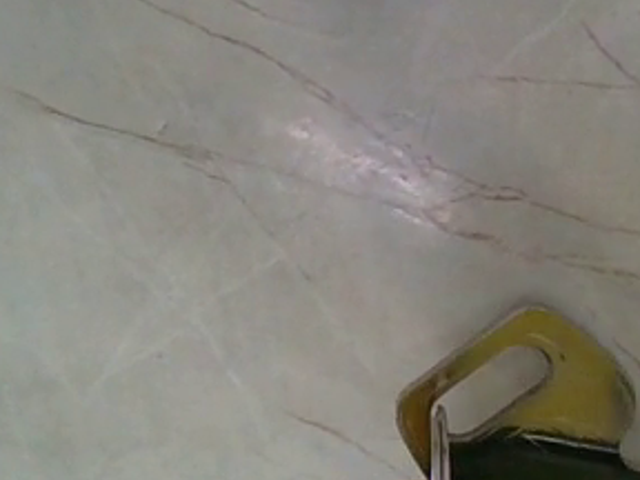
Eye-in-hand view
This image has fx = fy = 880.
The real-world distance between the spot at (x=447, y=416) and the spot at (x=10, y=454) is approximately 2.9 inches.
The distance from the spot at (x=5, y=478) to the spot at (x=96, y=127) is 2.6 inches.
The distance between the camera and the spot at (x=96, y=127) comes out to 4.3 inches.
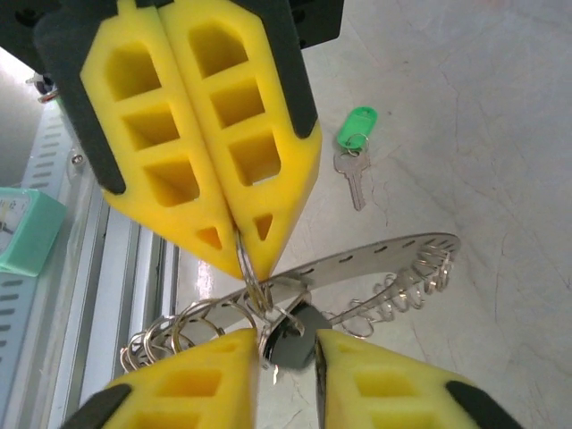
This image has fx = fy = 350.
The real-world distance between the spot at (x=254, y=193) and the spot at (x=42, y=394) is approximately 9.7 inches.
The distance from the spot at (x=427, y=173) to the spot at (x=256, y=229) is 8.6 inches.
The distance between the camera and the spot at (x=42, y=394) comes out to 9.0 inches.
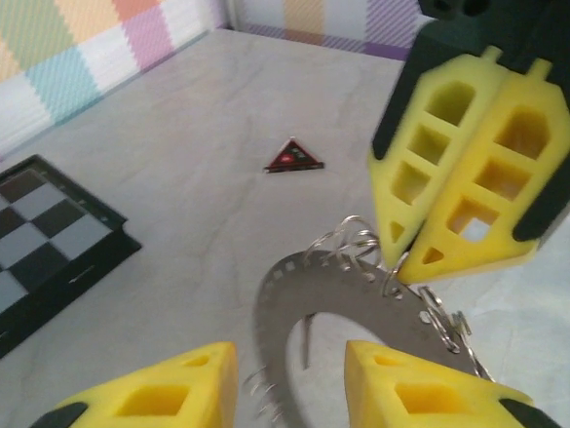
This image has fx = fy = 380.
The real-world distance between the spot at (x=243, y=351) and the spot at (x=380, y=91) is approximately 16.5 inches.
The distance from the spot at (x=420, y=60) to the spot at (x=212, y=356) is 3.5 inches.
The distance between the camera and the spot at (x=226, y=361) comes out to 3.1 inches.
